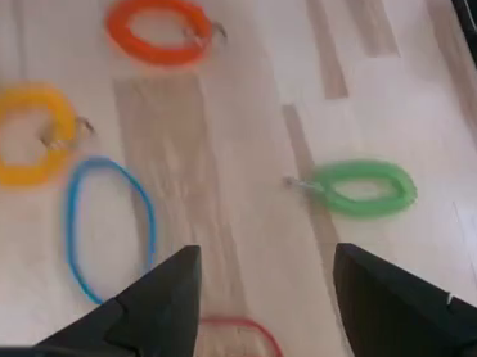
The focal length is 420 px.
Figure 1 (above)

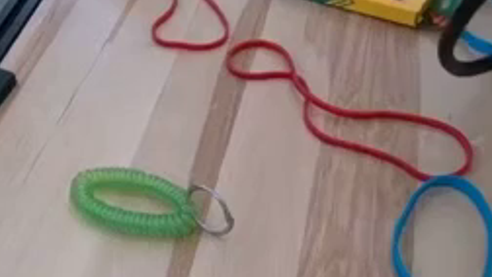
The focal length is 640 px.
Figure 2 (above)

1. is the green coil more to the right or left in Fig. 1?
right
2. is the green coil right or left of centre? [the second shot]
left
